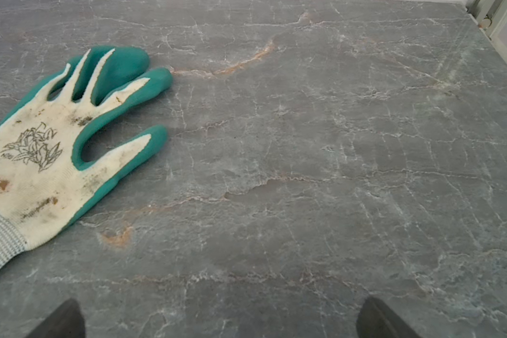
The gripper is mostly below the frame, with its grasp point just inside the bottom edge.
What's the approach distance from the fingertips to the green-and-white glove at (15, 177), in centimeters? Around 10.2 cm forward.
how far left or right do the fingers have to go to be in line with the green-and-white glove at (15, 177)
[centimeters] 12.6 cm to the left to line up with the green-and-white glove at (15, 177).
